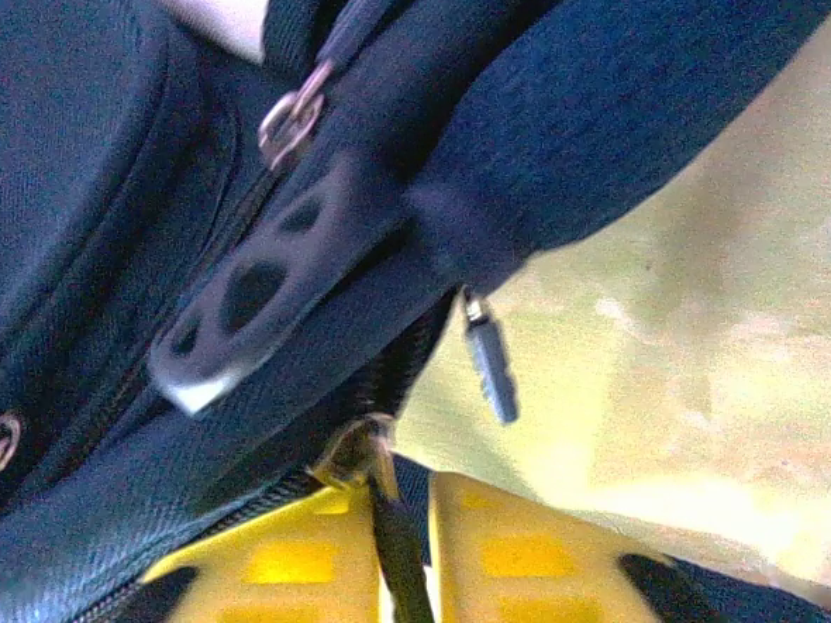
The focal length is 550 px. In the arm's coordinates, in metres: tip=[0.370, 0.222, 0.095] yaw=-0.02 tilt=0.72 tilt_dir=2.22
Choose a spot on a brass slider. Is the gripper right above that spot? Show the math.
Brass slider: at (351, 451)
Going straight down, the gripper lands at: (535, 430)
Error right in the image ≈ -0.006 m
Error up in the image ≈ 0.009 m, ignoring height (the point only appears below the landing spot because of the viewpoint)
Image right, in the arm's axes = (cos(yaw), sin(yaw)) = (cos(-0.02), sin(-0.02)) = (1.000, -0.020)
Image up, in the arm's axes = (-sin(yaw), cos(yaw)) = (0.020, 1.000)
Move = error right × image right + error up × image up = -0.006 × (1.000, -0.020) + 0.009 × (0.020, 1.000) = (-0.006, 0.009) m
New position = tip + move = (0.370, 0.222) + (-0.006, 0.009) = (0.364, 0.231) m
Distance to move = √((-0.006)² + 0.009²) = 0.011 m
Lined up (within 0.02 m)? 0.011 < 0.02, so yes
